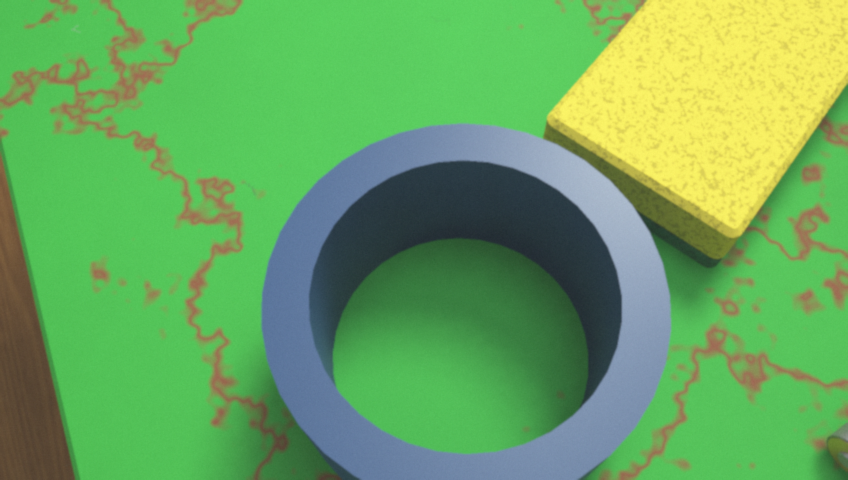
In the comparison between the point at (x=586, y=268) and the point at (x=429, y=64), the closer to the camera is the point at (x=586, y=268).
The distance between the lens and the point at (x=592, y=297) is 22 cm.
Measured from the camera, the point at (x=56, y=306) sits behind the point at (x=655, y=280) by 5 cm.
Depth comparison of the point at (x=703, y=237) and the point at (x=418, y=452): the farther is the point at (x=703, y=237).
